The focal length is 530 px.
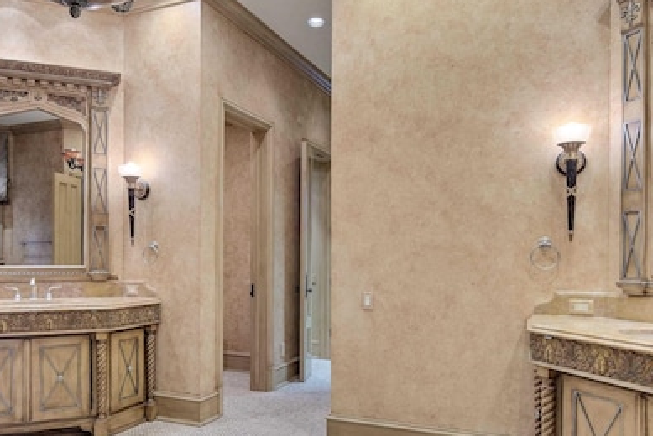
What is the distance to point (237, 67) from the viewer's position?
5039mm

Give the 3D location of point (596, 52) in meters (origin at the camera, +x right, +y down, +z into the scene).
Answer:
(1.63, -0.98, 3.29)

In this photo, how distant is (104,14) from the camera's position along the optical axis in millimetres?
4819

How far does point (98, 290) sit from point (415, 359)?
2.79 m

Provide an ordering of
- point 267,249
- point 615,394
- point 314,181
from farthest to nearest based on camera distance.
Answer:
1. point 314,181
2. point 267,249
3. point 615,394

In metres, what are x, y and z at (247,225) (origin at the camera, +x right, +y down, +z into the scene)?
(-0.98, 0.11, 6.61)

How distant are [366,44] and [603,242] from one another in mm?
2095

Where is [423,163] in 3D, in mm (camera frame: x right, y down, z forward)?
(668, -363, 3673)

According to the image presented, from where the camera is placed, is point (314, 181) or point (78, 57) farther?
point (314, 181)

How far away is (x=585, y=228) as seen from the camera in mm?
3221

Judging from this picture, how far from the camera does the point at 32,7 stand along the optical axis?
15.0 ft

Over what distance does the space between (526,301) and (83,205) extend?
3.64m

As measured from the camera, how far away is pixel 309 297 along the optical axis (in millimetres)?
6390

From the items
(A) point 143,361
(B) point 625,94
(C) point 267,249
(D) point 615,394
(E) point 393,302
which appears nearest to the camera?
(D) point 615,394

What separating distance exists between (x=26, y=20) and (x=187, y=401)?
3.40 m

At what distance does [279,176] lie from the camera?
224 inches

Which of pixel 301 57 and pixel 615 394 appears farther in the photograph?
pixel 301 57

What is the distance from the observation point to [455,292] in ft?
11.5

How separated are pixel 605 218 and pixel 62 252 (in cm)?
413

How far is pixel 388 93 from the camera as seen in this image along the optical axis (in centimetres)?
383

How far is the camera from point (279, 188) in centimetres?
568

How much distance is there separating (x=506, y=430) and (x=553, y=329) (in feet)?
3.34

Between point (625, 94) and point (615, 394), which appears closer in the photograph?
point (615, 394)
